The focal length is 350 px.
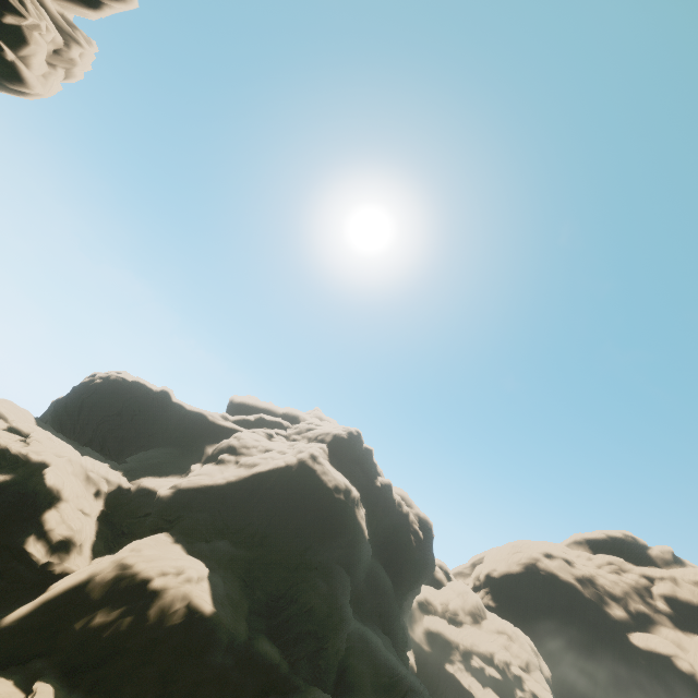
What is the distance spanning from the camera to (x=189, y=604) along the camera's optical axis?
2517 centimetres

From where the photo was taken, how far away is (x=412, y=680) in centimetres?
3919

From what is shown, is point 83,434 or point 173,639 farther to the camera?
point 83,434

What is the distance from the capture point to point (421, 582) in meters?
58.2

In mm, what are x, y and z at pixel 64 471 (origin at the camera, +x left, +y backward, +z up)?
(23442, -28797, -10124)

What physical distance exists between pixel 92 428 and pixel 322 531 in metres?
36.0

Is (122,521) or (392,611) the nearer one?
(122,521)

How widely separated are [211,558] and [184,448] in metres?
20.7

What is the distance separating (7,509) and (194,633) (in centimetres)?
1617

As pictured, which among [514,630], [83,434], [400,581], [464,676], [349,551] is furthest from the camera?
[514,630]

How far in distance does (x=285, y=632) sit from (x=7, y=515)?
953 inches

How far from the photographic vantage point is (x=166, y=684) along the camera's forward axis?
75.0 feet

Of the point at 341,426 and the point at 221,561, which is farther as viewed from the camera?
the point at 341,426

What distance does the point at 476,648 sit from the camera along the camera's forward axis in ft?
226

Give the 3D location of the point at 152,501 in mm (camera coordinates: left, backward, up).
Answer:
(20183, -35781, -15598)

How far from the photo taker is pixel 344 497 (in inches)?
1716

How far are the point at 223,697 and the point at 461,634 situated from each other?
221 feet

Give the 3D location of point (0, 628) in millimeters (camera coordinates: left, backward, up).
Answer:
(21264, -21297, -17071)

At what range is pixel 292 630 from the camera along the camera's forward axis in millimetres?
31625

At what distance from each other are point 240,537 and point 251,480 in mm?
5750

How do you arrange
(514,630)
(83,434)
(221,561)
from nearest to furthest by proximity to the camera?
(221,561) → (83,434) → (514,630)

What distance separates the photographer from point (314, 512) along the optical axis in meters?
40.4

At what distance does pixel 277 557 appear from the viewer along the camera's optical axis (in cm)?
3706
